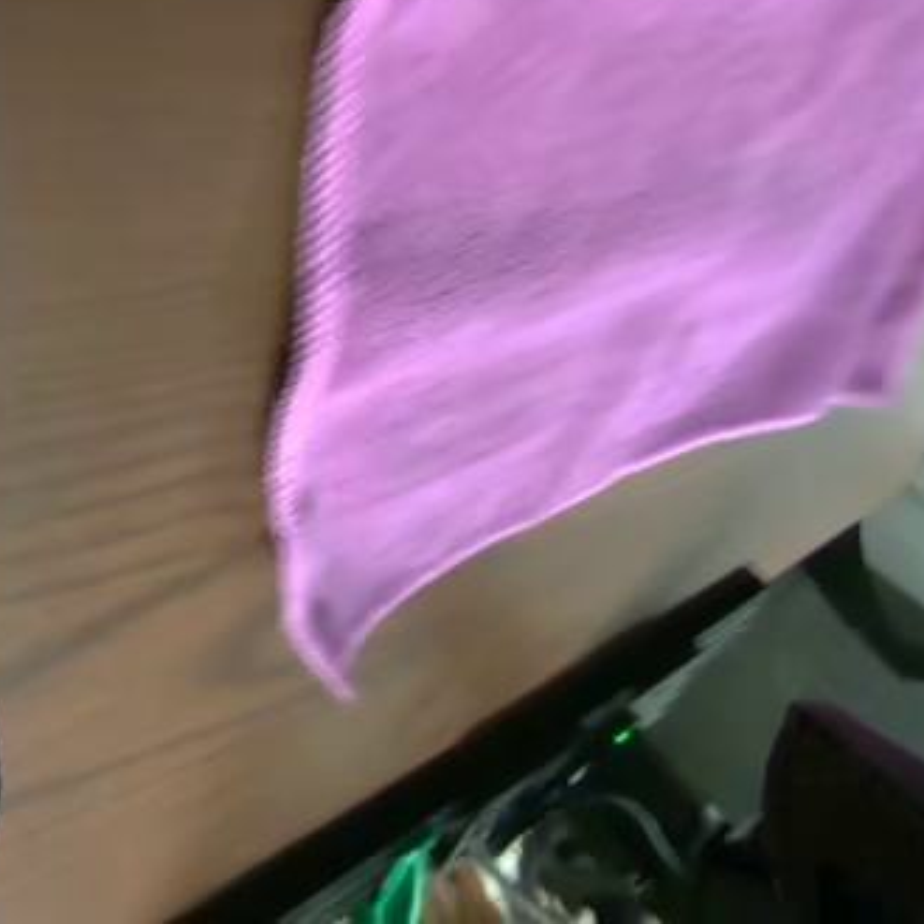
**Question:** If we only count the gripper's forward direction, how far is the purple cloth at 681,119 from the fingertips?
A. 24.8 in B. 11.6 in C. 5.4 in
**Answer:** C. 5.4 in

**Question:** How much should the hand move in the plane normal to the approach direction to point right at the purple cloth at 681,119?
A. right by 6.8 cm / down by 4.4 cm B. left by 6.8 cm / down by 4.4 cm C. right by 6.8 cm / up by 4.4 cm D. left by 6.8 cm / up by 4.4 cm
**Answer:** C. right by 6.8 cm / up by 4.4 cm

